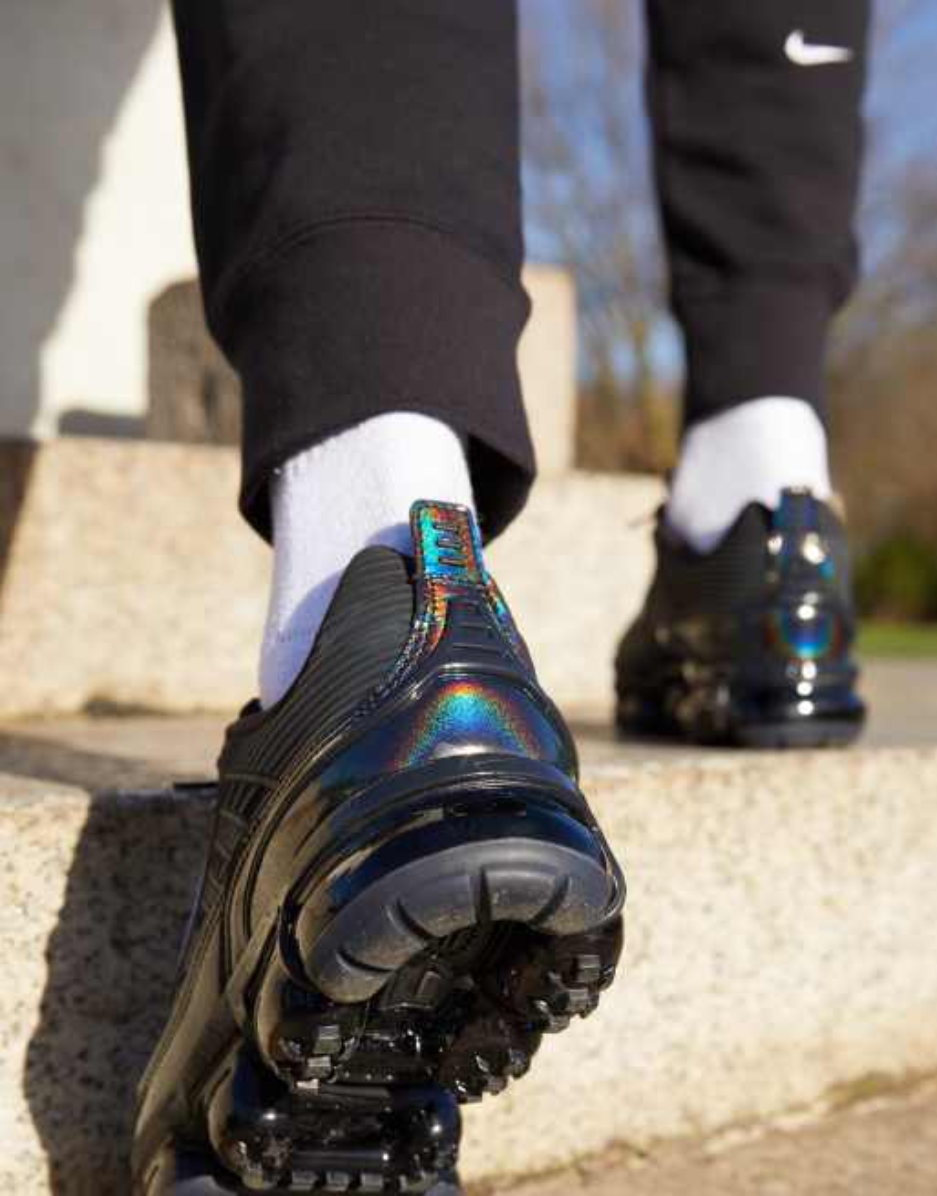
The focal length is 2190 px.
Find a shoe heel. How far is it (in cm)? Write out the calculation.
Location: (450, 890)
Endpoints: (289, 941), (600, 846)
Size in pixels = √((600 - 289)² + (941 - 846)²) = 325 px
Physical size ≈ 10.0 cm
Distance = focal length · physical size / size in pixels = 2190 · 10.0 / 325 = 67.4 cm
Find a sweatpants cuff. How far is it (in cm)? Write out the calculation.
Location: (379, 355)
Endpoints: (214, 322), (517, 380)
Size in pixels = √((517 - 214)² + (380 - 322)²) = 309 px
Physical size ≈ 10.9 cm
Distance = focal length · physical size / size in pixels = 2190 · 10.9 / 309 = 77.3 cm
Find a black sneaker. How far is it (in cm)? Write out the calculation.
Location: (747, 636)
Endpoints: (663, 734), (842, 526)
Size in pixels = √((842 - 663)² + (734 - 526)²) = 274 px
Physical size ≈ 13.9 cm
Distance = focal length · physical size / size in pixels = 2190 · 13.9 / 274 = 111.1 cm
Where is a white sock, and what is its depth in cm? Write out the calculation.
Location: (347, 521)
Endpoints: (260, 692), (424, 415)
Size in pixels = √((424 - 260)² + (692 - 415)²) = 322 px
Physical size ≈ 11.6 cm
Distance = focal length · physical size / size in pixels = 2190 · 11.6 / 322 = 78.9 cm
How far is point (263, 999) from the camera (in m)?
0.705
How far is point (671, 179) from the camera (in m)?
1.139
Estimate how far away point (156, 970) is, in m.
0.883
